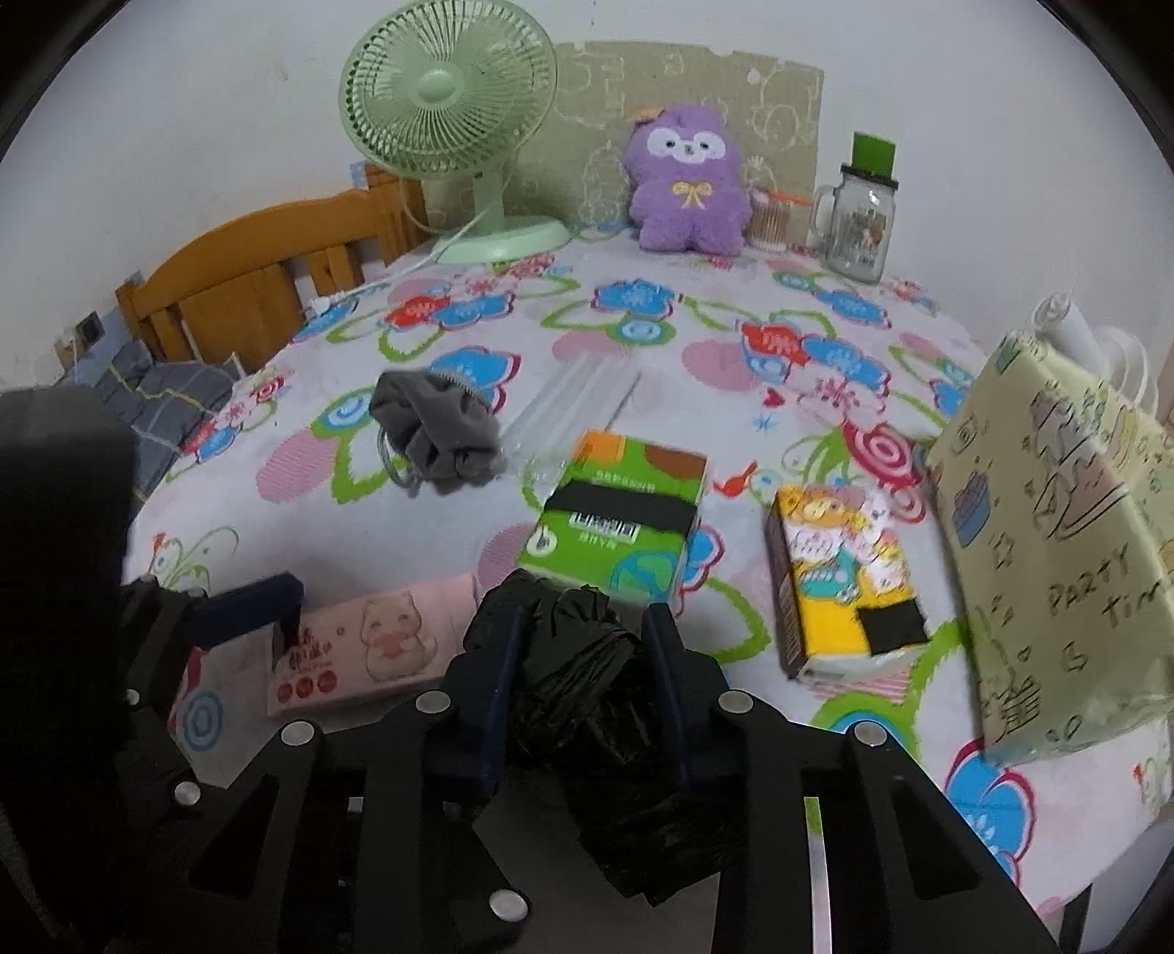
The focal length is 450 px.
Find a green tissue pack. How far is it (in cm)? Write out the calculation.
Position in the image: (617, 521)
Endpoints: (550, 497), (688, 535)
Apparent span = √((688 − 550)² + (535 − 497)²) = 143 px
Physical span ≈ 5.1 cm
Depth = focal length × physical span ÷ apparent span = 450 × 5.1 ÷ 143 = 16.0 cm
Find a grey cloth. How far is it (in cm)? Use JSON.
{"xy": [438, 422], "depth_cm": 17.8}
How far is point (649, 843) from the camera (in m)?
0.081
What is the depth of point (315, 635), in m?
0.142
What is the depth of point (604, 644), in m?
0.105
